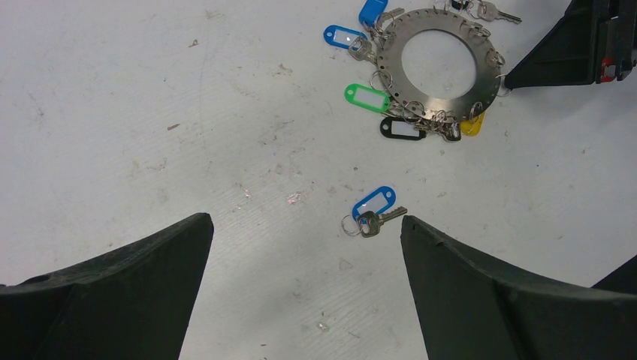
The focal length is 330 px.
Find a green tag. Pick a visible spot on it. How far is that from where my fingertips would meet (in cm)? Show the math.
Where the fingertips would meet: at (305, 221), depth ≈ 14.9 cm
Green tag: at (363, 97), depth ≈ 34.1 cm
Forward = object depth − fingertip depth = 34.1 − 14.9 = 19.2 cm
Right of the fingertips ≈ 5.5 cm
Down from the fingertips ≈ -10.8 cm
Straight-line distance = √(forward² + right² + down²) = √(19.2² + 5.5² + (-10.8)²) = 22.7 cm
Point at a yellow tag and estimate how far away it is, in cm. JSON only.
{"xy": [469, 127], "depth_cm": 34.4}
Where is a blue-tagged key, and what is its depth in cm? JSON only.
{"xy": [339, 35], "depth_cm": 35.1}
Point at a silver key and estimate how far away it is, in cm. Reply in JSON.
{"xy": [490, 14], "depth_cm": 37.2}
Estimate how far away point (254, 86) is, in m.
0.33
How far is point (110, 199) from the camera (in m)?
0.30
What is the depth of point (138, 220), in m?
0.30
